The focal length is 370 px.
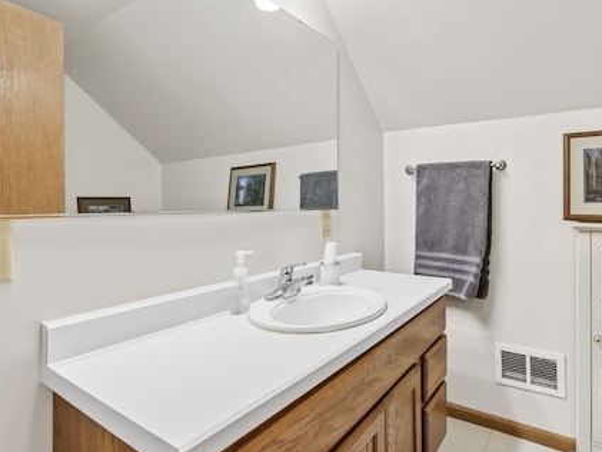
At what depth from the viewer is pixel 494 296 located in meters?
1.72

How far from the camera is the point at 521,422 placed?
169 centimetres

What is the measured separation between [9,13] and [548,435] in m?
2.34

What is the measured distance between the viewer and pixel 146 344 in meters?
0.98

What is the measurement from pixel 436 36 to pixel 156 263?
135 cm

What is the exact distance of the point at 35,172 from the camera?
0.88 m

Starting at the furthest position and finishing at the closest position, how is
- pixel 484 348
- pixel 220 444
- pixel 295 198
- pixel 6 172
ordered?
1. pixel 484 348
2. pixel 295 198
3. pixel 6 172
4. pixel 220 444

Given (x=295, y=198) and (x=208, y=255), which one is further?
(x=295, y=198)

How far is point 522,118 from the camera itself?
1.55 m

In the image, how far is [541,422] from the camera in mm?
1639

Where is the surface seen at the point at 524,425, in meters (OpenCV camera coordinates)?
(1.05, 0.93, 1.68)

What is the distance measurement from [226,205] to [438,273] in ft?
3.59

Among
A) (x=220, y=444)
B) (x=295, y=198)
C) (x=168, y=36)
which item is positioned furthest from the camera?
(x=295, y=198)

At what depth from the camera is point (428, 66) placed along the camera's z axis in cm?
157

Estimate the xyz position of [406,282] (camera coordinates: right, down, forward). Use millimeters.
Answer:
(434, 224, 1475)

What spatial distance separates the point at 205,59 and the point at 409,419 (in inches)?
52.6

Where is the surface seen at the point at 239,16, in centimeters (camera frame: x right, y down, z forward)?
(-20, -73, 130)

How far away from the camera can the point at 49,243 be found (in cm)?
89

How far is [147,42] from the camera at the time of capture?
42.5 inches

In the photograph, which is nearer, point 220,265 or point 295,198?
point 220,265

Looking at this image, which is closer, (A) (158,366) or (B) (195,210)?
(A) (158,366)

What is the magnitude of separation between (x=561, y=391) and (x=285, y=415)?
4.91ft

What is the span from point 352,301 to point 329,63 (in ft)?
3.38
